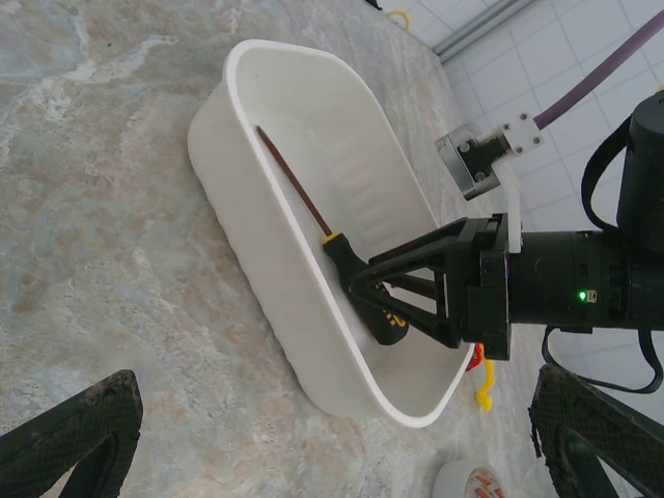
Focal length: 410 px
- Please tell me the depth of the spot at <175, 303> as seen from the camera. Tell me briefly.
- The spot at <175, 303> sits about 8.3 inches away.
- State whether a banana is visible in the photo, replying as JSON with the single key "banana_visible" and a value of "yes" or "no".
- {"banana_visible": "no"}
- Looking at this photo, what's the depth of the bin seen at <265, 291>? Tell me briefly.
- The camera is 9.3 inches from the bin seen at <265, 291>.
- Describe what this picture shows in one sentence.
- A black robotic gripper reaches into a white plastic container on a marbled surface, around the handle of a black and yellow screwdriver.
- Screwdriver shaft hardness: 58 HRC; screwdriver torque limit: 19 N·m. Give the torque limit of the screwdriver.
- 19 N·m
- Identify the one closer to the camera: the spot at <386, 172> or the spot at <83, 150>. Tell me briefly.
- Should be the spot at <83, 150>.
